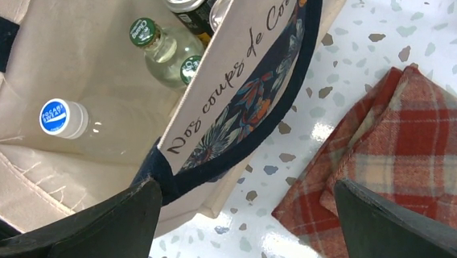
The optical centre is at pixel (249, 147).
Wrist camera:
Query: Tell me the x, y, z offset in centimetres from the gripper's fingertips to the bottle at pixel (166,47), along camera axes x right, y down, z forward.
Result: (-7.8, -11.3, 15.3)
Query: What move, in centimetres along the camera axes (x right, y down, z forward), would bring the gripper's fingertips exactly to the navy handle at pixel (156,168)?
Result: (-5.0, -0.6, 2.6)
